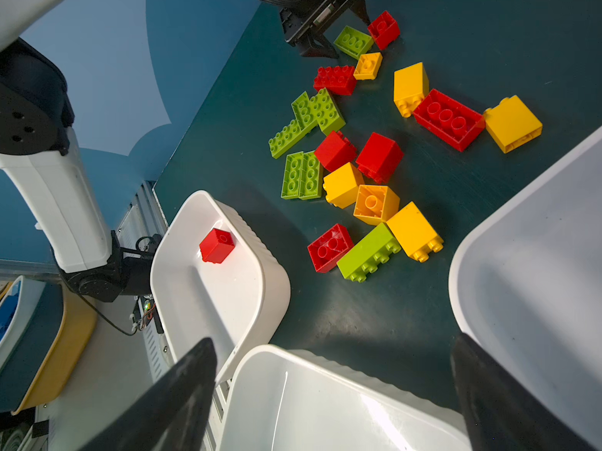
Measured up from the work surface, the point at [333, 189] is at one inch.
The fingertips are seven inches off the work surface.
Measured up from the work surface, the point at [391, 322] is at zero inches.
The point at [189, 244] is one inch above the work surface.
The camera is ten inches above the work surface.
